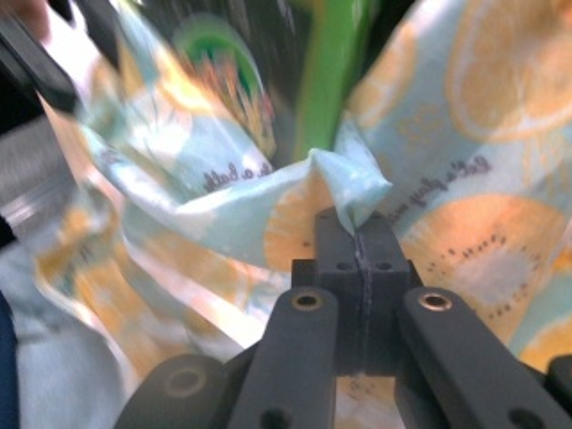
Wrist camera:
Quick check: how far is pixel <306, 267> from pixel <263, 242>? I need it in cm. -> About 3.2 cm apart.
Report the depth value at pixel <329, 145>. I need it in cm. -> Pixel <329, 145> sits about 14.4 cm away.
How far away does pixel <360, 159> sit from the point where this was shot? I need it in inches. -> Somewhere near 4.3 in.
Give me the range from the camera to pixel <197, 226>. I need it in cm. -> I'd say 12.0 cm.
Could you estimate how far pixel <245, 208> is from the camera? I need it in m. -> Estimated at 0.116 m.
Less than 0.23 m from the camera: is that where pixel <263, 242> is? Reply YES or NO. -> YES.
